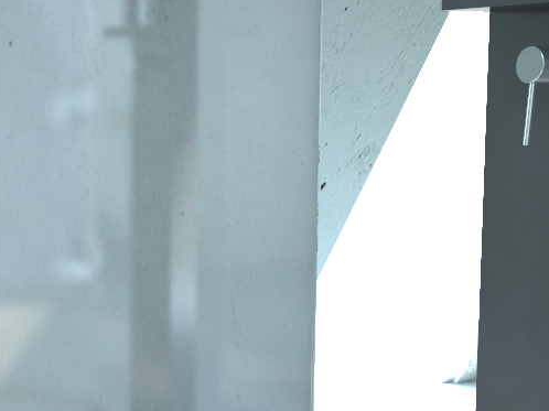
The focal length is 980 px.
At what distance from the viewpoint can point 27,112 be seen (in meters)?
1.41

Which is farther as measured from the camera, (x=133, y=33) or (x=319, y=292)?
(x=319, y=292)

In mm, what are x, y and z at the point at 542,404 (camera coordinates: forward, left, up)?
(1153, -299, -223)

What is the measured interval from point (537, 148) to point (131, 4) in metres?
0.66

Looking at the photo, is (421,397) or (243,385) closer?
(421,397)

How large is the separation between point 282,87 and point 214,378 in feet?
1.62

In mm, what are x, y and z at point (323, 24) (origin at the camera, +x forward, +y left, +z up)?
(1624, -81, 299)

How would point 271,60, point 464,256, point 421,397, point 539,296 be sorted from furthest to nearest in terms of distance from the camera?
point 271,60 → point 421,397 → point 464,256 → point 539,296

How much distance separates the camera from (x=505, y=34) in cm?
117

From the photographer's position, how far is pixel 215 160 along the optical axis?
1.57 m

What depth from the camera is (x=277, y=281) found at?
166 cm

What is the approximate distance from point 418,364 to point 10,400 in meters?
0.61

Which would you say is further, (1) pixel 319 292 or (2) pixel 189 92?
(1) pixel 319 292

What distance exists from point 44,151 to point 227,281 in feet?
1.25

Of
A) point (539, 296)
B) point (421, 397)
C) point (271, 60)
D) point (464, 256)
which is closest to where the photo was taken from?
point (539, 296)

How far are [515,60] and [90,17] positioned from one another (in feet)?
2.07

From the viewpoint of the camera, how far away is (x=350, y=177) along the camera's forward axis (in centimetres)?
158

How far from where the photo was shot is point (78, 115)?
1.45 m

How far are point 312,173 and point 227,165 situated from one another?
161 millimetres

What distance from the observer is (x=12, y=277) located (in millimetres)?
1437

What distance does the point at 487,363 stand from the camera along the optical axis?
123cm

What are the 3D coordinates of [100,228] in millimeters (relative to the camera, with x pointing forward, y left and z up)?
(1496, 268, -36)

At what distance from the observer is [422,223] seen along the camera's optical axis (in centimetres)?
142
